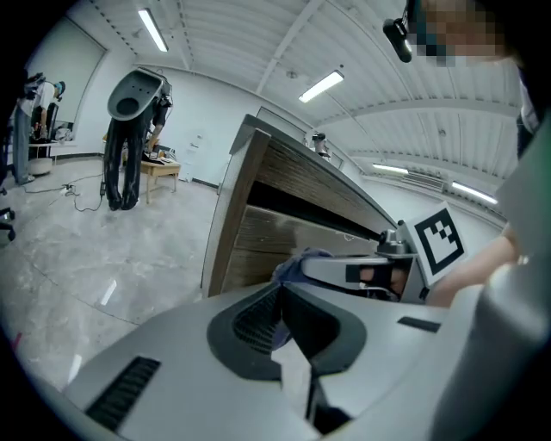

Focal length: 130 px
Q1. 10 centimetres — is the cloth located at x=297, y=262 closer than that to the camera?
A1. No.

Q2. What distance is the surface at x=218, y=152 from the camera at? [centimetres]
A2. 292 centimetres.

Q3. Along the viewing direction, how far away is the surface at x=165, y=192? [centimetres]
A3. 165 centimetres.

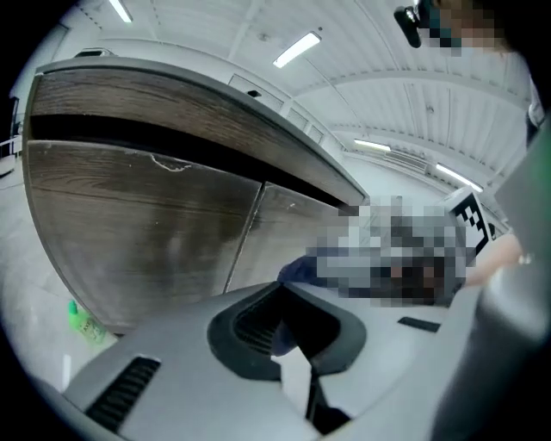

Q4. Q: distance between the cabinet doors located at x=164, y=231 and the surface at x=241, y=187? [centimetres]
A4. 13 centimetres.

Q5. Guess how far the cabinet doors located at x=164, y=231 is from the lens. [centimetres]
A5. 15 centimetres.

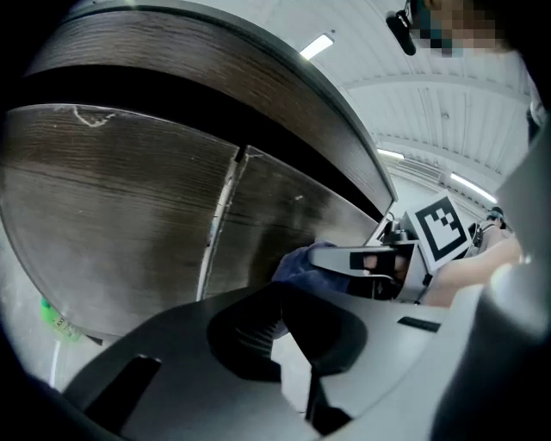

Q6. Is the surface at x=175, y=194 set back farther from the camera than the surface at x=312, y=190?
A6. No.

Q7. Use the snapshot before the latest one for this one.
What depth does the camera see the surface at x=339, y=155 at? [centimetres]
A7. 461 centimetres.

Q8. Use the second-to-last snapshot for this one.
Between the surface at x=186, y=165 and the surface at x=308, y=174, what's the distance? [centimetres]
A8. 19 centimetres.

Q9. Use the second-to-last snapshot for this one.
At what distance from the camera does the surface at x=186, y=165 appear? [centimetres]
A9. 13 centimetres.

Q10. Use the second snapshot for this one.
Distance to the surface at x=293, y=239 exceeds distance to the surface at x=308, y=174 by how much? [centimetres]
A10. 9 centimetres.

